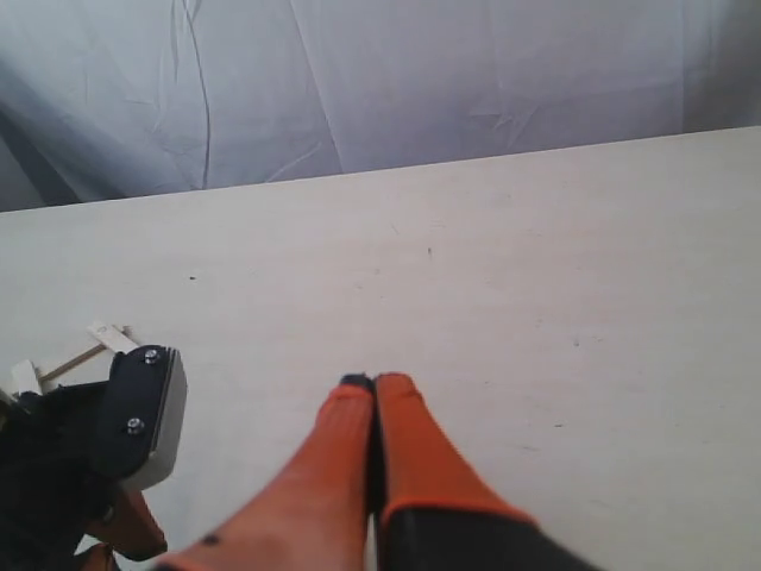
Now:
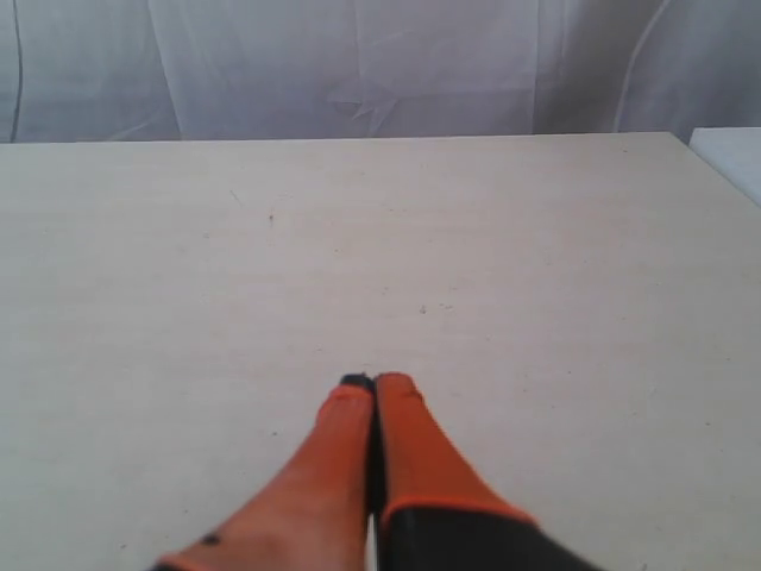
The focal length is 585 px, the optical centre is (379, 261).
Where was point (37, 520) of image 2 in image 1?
hidden
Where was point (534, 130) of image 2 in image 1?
[684, 120]
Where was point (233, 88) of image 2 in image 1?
[382, 115]
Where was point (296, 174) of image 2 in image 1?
[445, 199]
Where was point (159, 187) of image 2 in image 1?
[331, 221]
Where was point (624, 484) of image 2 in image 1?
out of view
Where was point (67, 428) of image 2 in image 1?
[293, 446]
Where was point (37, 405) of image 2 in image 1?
[269, 426]
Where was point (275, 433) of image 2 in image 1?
hidden
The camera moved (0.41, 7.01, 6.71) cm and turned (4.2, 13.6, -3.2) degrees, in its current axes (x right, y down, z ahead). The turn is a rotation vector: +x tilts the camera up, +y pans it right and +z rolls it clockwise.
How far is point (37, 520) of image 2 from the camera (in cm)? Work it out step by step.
Same point in image 1: hidden, so can't triangulate
Estimated depth ≈ 29.6 cm
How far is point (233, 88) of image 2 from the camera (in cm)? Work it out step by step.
Same point in image 1: (382, 115)
Lens distortion: small
With the camera's turn undone = (382, 115) rotated by (-4.2, -13.6, 3.2) degrees = (249, 153)
Parallax in y = 153 - 88 = 65 px
Pixels from centre = 153 - 261 = -108 px
Depth = (focal length * move down - pixels from centre * move ahead) / parallax = (585 * 7.01 - (-108) * 6.71) / 65 = (4100.85 - (-724.68)) / 65 = 4825.53 / 65 = 74.2 cm
